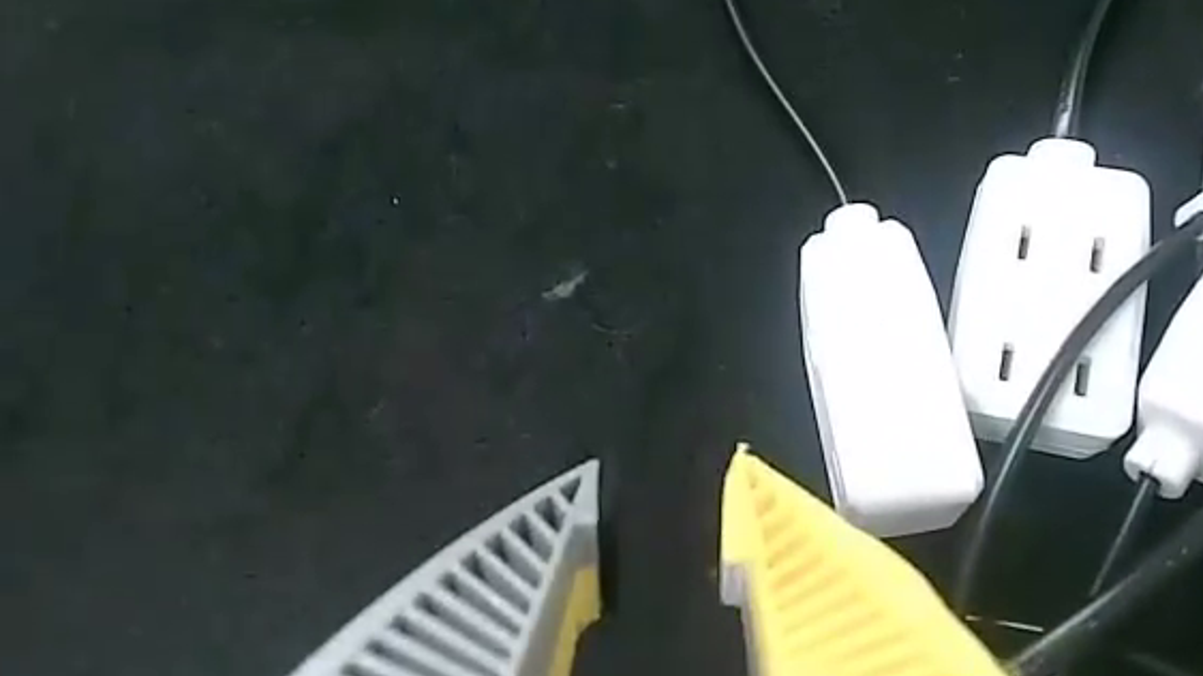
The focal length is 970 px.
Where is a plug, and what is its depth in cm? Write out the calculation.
Position in the image: (904, 467)
Opposite edges: (839, 209), (919, 531)
Span in pixels = sqrt((919 - 839)^2 + (531 - 209)^2) = 332 px
Actual span: about 5.3 cm
Depth = focal length * actual span / span in pixels = 970 * 5.3 / 332 = 15.5 cm
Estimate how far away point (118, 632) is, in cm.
17.2
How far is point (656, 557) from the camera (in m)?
0.166
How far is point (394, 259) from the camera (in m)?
0.189
